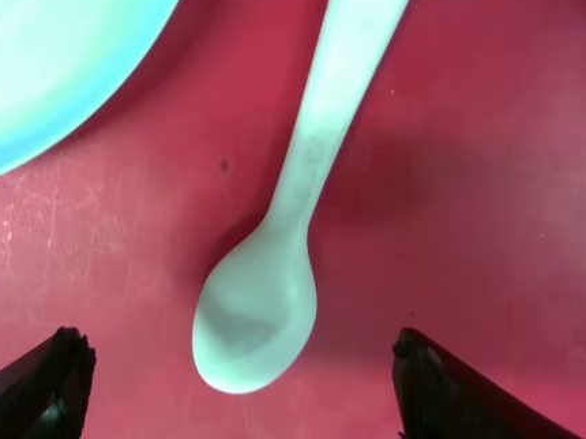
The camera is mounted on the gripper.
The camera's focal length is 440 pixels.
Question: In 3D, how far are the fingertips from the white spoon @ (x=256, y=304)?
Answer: Distance is 0.030 metres.

